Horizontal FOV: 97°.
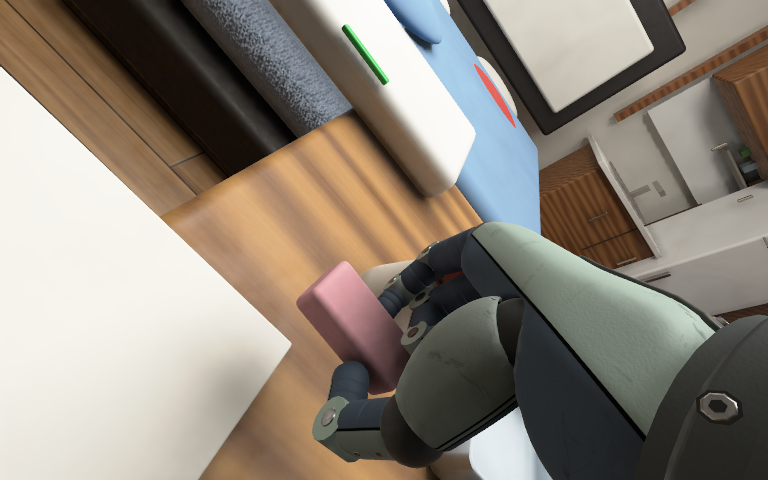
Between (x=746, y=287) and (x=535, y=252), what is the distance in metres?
3.275

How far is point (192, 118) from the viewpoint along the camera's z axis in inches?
40.15

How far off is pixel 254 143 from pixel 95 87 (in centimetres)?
46.0

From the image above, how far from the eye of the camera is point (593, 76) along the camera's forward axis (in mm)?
2270

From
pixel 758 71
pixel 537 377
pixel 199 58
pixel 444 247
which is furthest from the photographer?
pixel 758 71

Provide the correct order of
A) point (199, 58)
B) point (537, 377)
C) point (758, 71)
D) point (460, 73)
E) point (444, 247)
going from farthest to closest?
point (758, 71)
point (460, 73)
point (199, 58)
point (444, 247)
point (537, 377)

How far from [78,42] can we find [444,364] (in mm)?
1398

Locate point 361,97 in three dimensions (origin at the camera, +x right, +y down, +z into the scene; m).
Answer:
(-0.022, -0.137, 0.330)

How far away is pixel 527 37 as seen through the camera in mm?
2279

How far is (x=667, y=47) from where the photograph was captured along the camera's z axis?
2.099 m

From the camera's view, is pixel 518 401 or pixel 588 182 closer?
pixel 518 401

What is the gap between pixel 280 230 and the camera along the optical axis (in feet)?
0.716

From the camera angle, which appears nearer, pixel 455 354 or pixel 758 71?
pixel 455 354

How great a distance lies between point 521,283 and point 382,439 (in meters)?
0.054

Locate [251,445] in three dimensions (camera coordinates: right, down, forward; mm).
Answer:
(-60, 93, 155)

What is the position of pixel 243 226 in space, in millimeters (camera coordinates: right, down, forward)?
(-82, -8, 200)

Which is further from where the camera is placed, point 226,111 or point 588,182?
point 588,182

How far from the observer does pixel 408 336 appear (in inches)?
5.06

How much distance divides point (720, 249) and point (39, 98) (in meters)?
3.377

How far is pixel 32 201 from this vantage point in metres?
0.133

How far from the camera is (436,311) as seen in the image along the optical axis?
0.460 feet

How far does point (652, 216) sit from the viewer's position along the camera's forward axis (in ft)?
9.835

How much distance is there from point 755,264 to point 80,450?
325.7 centimetres
